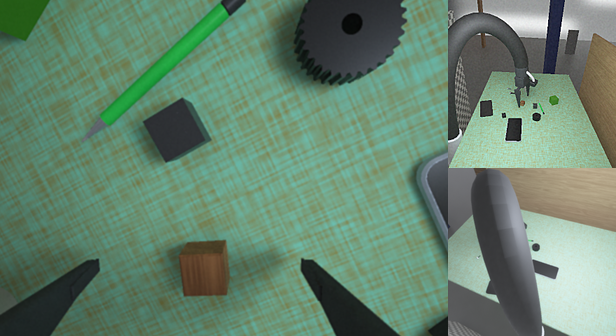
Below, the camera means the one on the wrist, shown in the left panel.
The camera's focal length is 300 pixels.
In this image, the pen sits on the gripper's left.
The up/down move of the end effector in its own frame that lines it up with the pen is 4 inches up.
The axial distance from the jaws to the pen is 1 inch.
